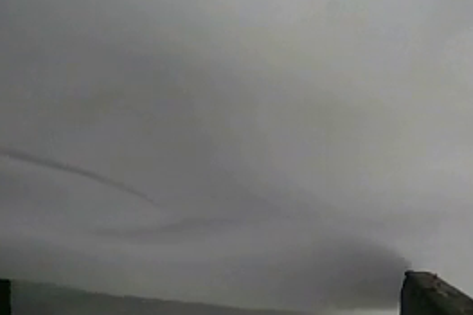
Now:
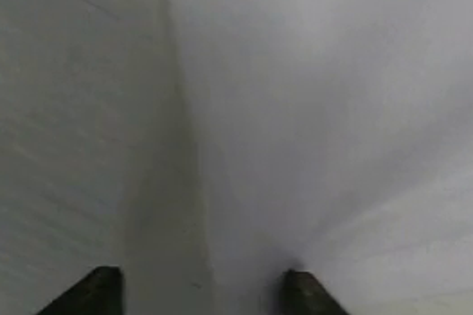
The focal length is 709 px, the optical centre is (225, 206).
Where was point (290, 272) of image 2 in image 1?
on the gripper
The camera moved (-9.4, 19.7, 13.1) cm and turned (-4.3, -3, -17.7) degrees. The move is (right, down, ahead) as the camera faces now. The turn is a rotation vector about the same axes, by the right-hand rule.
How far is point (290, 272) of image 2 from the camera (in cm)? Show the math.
Match in image 1: it moves with the camera, so can't triangulate
Depth by eye ≈ 15.0 cm
